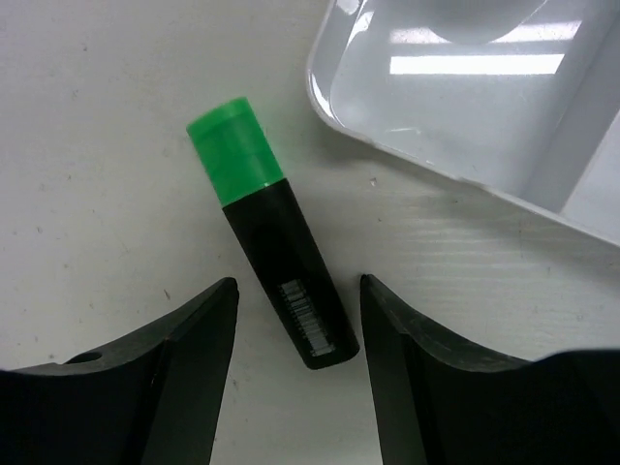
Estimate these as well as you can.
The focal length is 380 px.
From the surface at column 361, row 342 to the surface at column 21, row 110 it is 17 cm.
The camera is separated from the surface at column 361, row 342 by 16 cm.
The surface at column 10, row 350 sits 19 cm from the camera.
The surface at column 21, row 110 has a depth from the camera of 16 cm.
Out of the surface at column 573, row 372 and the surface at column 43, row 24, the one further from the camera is the surface at column 43, row 24.
